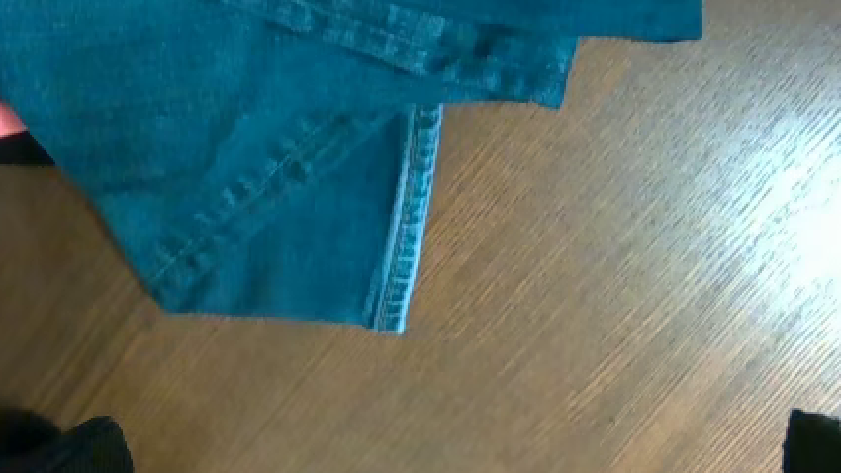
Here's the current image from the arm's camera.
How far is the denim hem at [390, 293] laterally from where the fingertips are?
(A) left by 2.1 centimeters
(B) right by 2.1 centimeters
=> A
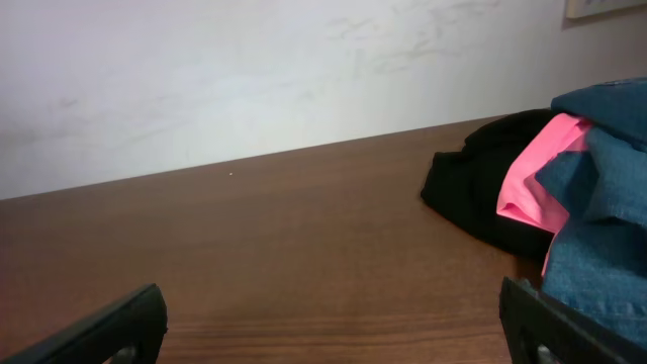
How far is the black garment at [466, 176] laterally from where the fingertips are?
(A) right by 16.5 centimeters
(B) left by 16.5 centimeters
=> A
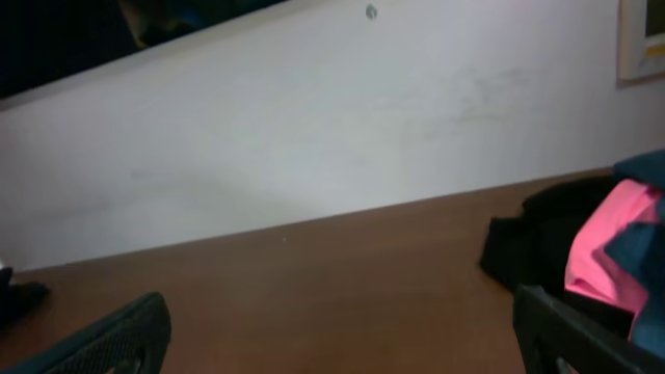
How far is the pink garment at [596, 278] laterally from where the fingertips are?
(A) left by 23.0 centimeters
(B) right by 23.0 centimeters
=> B
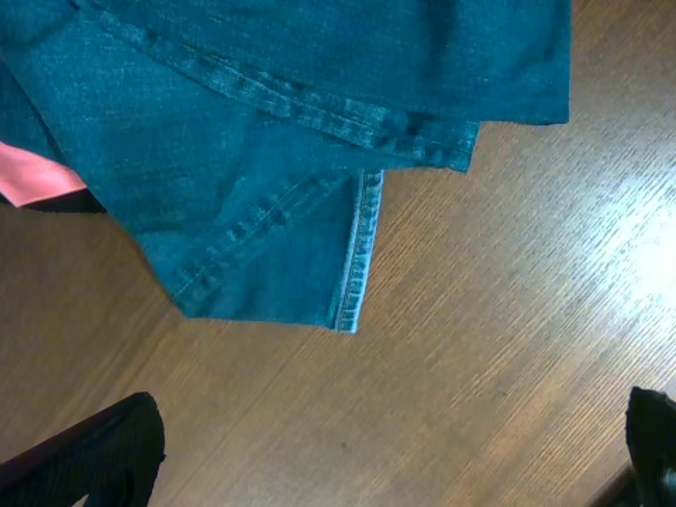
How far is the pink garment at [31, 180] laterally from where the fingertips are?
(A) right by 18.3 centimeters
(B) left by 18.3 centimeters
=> B
